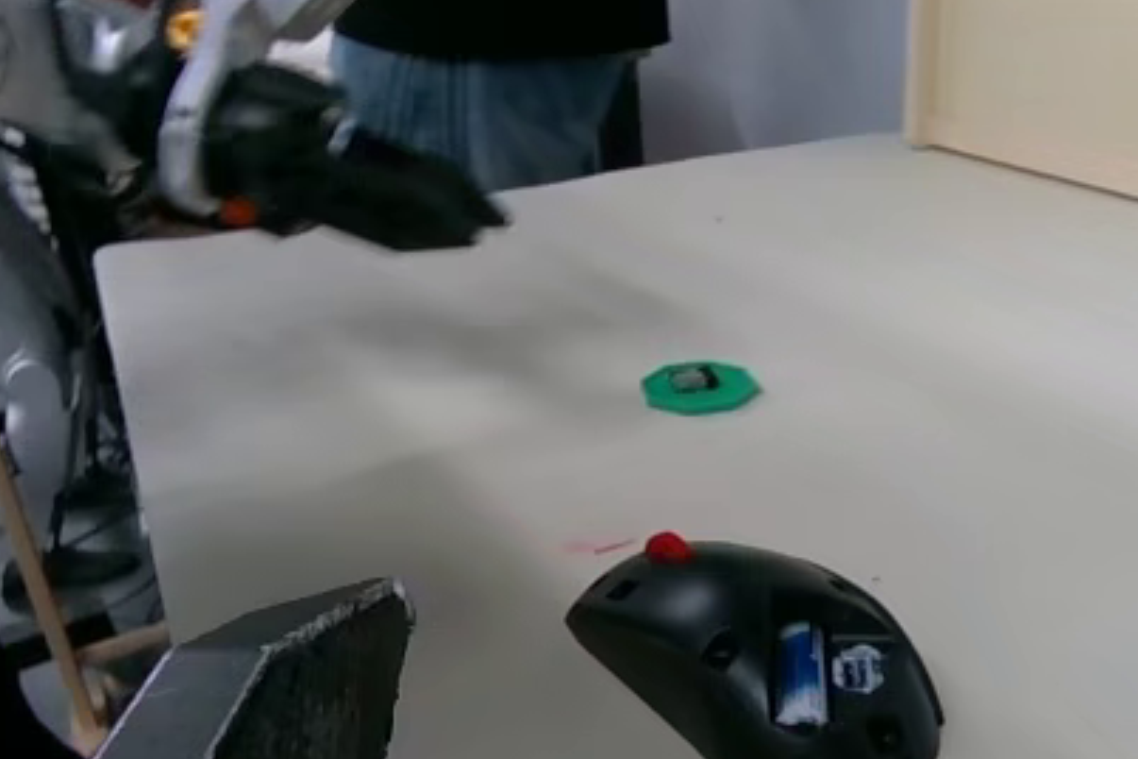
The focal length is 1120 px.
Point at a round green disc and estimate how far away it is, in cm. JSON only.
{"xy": [689, 389], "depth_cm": 45.9}
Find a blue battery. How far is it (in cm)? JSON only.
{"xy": [802, 681], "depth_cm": 26.0}
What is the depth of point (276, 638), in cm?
7.7
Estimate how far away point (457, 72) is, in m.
0.937
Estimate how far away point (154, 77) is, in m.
0.410
